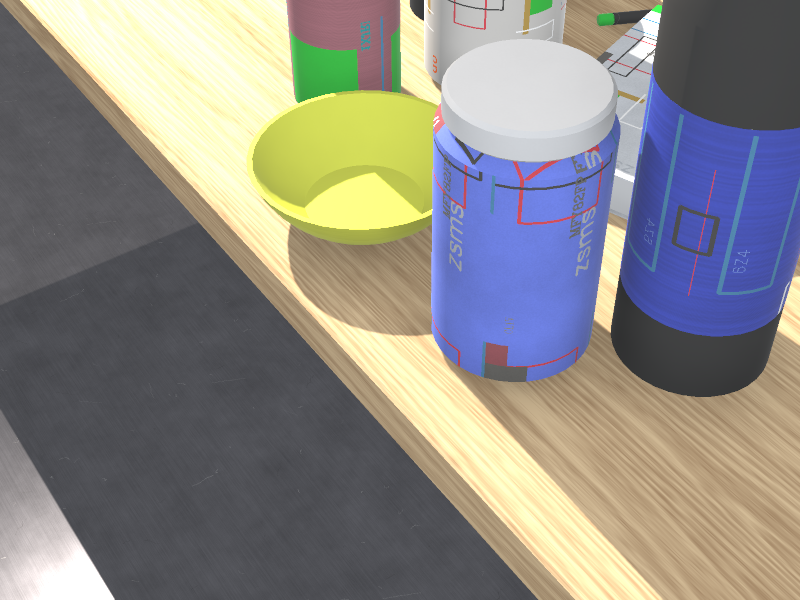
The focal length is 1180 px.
Prompt: Identify whichever of the bowl at (349,166) and the jar at (520,206) lies farther from the camera.
1. the bowl
2. the jar
Response: 1. the bowl

Prompt: What's the z-distance of the spot at pixel (664,245) from the camera?
1. 19.8 in
2. 10.2 in
Response: 1. 19.8 in

Prompt: Give me the depth of the spot at pixel (493,114).
1. 4.7 in
2. 7.4 in
3. 18.4 in
4. 11.6 in
Response: 3. 18.4 in

Prompt: How far into the scene is the spot at pixel (762,114), counting from the camera?
1. 9.2 in
2. 62.5 in
3. 17.4 in
4. 33.0 in
Response: 3. 17.4 in

